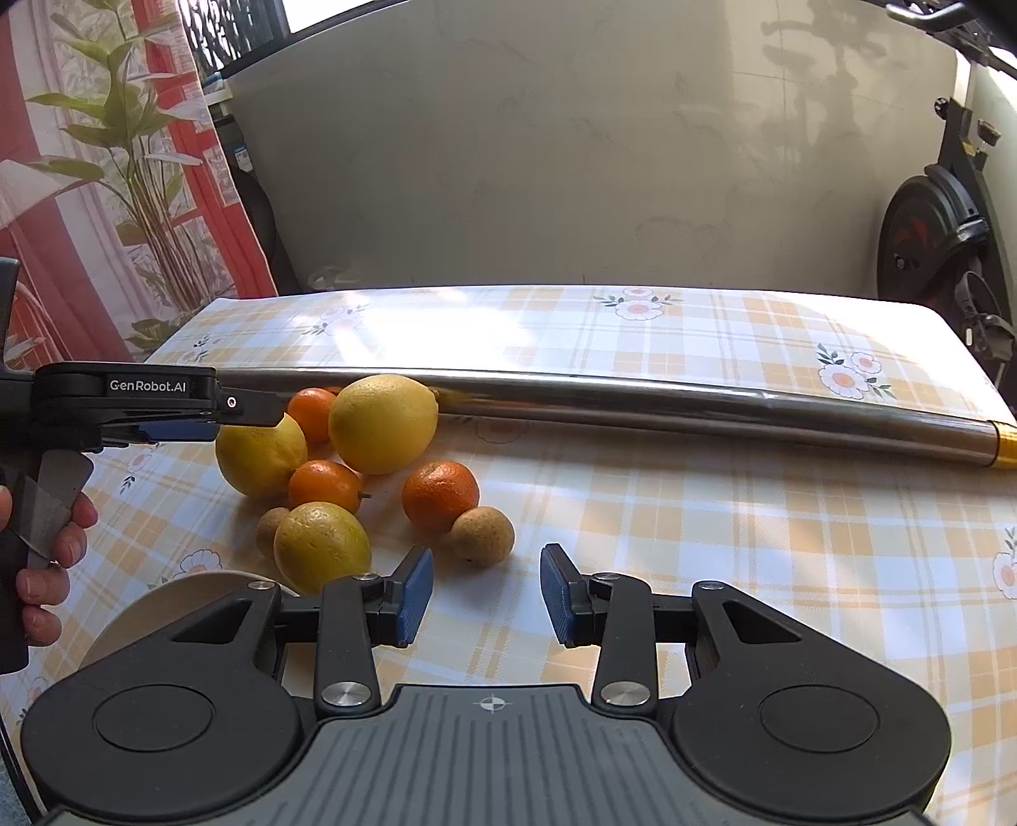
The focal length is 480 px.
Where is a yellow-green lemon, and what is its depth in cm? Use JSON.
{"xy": [321, 547], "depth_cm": 19.8}
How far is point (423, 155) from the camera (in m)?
1.243
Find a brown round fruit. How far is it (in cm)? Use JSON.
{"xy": [484, 534], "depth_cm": 20.7}
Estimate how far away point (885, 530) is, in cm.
17.7
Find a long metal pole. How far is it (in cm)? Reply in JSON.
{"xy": [636, 398], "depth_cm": 24.8}
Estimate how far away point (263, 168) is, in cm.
138.5
